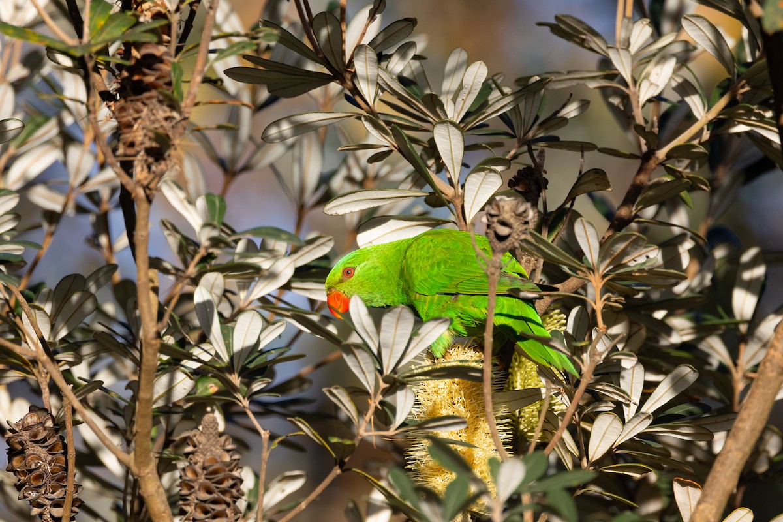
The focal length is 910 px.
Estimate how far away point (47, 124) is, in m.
0.776
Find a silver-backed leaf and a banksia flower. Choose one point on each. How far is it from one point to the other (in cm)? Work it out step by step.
Silver-backed leaf: pixel (368, 199), depth ≈ 62.9 cm
Banksia flower: pixel (461, 407), depth ≈ 62.0 cm
Gap across the image ≈ 15.5 cm
Depth gap = 62.9 - 62.0 = 0.9 cm
Distance = sqrt(gap across the image^2 + depth gap^2) = sqrt(15.5^2 + 0.9^2) = 15.5 cm
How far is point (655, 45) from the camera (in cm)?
67.6
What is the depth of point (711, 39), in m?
0.626
